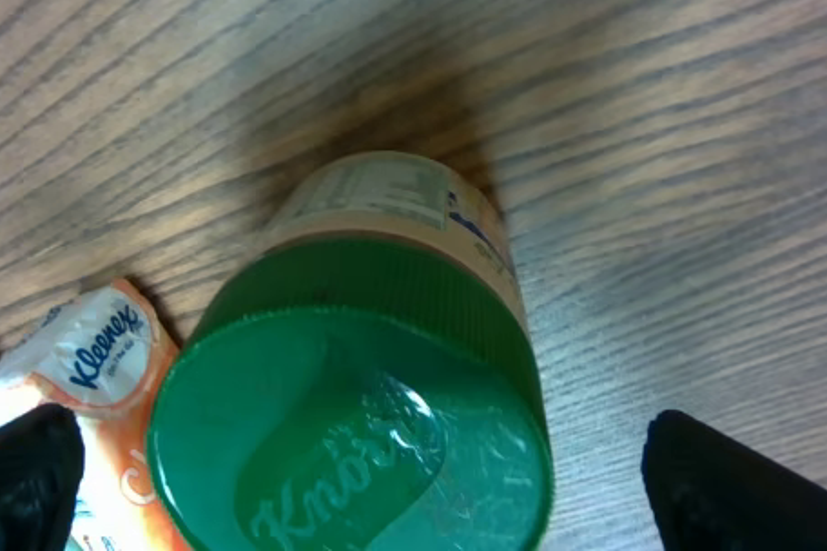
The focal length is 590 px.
> Would the gripper be moving away from the packet @ (91, 361) if it shifted to the right? Yes or no?
yes
> Left or right: which way does the round labelled container @ (349, 435) travel to reach the packet @ (91, 361) in this shot?
left
